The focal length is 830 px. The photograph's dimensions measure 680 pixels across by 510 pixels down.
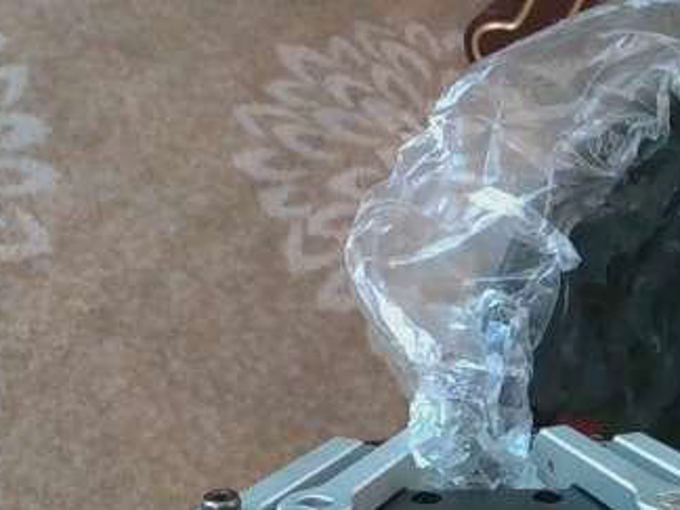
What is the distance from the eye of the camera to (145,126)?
2.098 ft

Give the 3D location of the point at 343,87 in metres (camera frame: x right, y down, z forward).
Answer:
(0.004, -0.150, 0.736)

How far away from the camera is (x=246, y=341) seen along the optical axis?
55.0cm

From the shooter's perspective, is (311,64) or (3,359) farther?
(311,64)

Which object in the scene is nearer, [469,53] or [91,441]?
[91,441]

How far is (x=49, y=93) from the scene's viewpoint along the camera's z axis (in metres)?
0.633

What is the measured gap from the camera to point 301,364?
549 millimetres

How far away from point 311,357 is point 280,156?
18.3 centimetres

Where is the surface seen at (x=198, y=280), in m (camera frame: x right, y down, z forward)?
(-0.094, 0.017, 0.568)

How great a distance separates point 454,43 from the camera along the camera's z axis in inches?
32.65

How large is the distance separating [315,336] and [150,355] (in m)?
0.109

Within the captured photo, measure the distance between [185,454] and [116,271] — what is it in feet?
0.438

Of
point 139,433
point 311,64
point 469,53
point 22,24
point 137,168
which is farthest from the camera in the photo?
point 469,53

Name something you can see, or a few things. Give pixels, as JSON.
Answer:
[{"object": "clear liner", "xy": [592, 158]}]

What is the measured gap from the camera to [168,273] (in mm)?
564

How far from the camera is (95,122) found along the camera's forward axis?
628 millimetres

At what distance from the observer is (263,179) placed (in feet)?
2.101

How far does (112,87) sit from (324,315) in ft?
0.818
